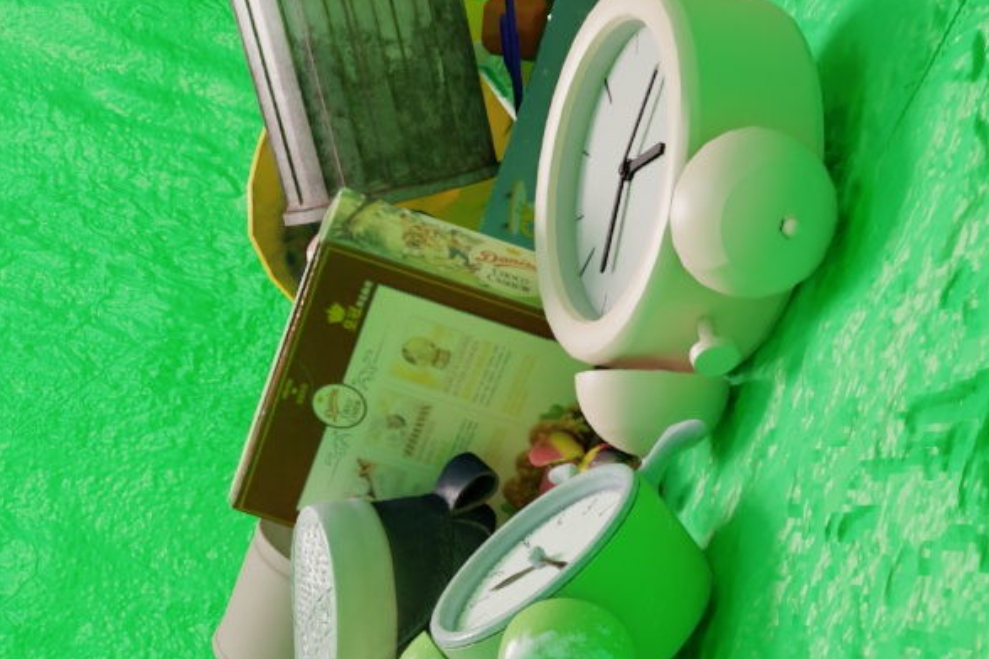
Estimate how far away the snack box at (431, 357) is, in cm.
62.4
